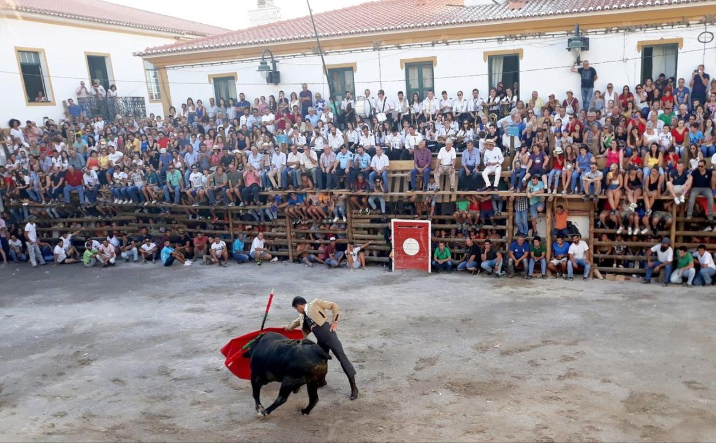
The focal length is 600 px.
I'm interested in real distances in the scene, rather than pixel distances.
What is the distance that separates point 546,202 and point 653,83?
206 inches

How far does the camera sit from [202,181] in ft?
62.0

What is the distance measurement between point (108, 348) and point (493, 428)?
306 inches

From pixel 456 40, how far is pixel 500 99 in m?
2.57

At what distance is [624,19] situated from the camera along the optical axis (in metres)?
17.3

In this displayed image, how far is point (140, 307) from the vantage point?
1447 centimetres

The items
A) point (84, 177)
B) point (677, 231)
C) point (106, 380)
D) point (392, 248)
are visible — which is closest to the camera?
point (106, 380)

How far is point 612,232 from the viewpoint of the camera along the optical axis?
14820 millimetres

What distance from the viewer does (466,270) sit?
15969mm

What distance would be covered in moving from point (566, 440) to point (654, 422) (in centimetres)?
136

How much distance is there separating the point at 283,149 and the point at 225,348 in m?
10.7

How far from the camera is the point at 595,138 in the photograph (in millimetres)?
15344

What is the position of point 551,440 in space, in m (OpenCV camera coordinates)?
(2.47, 2.80, 7.64)

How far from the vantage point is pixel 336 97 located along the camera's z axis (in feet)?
69.9

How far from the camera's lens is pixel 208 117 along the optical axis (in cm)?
2244

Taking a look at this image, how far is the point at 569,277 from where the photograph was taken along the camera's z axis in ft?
48.6

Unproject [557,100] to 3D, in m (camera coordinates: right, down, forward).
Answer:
(5.90, -3.58, 17.72)

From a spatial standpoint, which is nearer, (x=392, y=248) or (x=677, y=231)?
(x=677, y=231)

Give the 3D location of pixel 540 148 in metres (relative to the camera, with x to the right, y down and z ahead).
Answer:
(4.70, -1.89, 15.44)

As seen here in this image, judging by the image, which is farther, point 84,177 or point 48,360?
point 84,177

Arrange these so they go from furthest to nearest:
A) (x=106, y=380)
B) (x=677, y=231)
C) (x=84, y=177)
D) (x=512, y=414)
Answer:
(x=84, y=177) → (x=677, y=231) → (x=106, y=380) → (x=512, y=414)

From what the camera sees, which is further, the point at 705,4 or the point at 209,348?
the point at 705,4

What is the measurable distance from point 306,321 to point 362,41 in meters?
13.8
